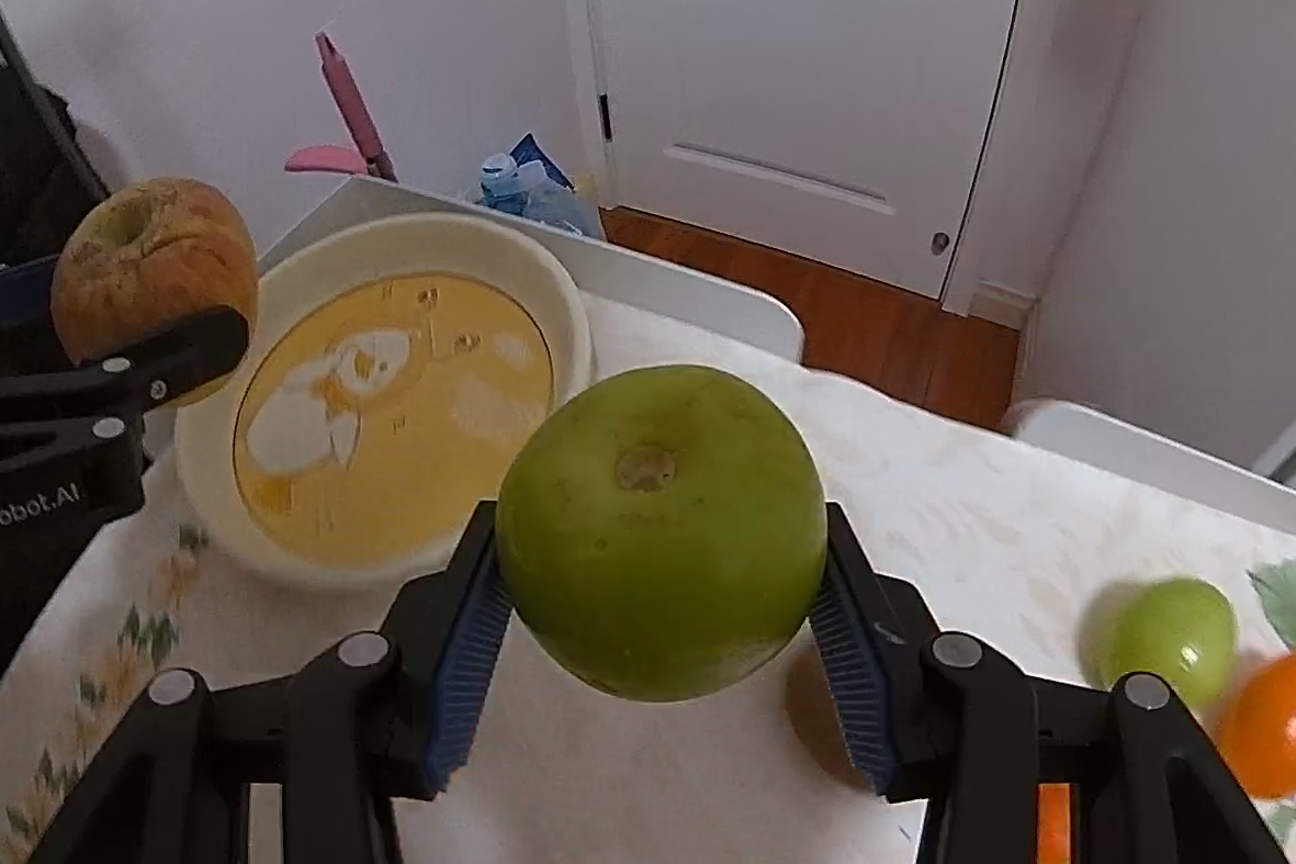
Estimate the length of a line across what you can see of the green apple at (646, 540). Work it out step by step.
Real size ≈ 4.5 cm
Edges: (513, 598), (815, 469)
Apparent size = √((815 − 513)² + (598 − 469)²) = 328 px
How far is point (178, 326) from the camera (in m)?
0.138
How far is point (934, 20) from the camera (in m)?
0.893
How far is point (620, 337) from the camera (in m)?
0.312
